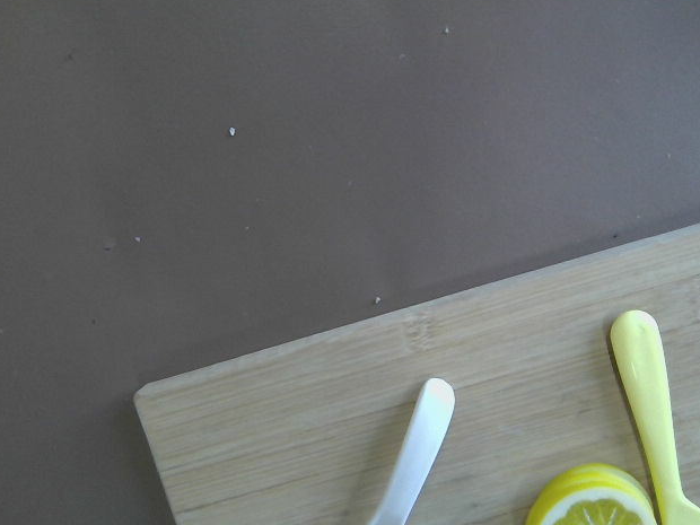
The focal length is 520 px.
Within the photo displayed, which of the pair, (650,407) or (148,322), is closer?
(650,407)

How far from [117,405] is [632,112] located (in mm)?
298

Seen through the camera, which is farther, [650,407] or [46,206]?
[46,206]

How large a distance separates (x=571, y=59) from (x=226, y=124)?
0.17 meters

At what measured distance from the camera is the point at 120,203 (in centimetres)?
26.2

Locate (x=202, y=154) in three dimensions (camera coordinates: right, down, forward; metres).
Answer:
(-0.073, -0.054, 0.259)

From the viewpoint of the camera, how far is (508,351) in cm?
24.7

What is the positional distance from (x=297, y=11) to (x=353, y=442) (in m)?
0.21

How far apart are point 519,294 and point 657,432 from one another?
90 millimetres

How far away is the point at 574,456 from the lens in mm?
251

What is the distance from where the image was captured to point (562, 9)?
24.8 cm

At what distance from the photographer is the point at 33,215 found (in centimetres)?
26.3

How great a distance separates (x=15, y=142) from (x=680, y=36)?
0.33 metres

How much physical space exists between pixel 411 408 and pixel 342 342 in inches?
1.80

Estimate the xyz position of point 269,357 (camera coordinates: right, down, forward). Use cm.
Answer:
(-3.9, 4.6, 25.1)

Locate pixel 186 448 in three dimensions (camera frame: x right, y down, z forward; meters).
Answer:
(-0.080, 0.091, 0.255)

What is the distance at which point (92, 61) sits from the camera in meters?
0.26

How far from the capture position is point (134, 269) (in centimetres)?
26.5

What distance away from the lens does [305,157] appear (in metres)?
0.26

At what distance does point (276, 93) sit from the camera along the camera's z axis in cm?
25.5
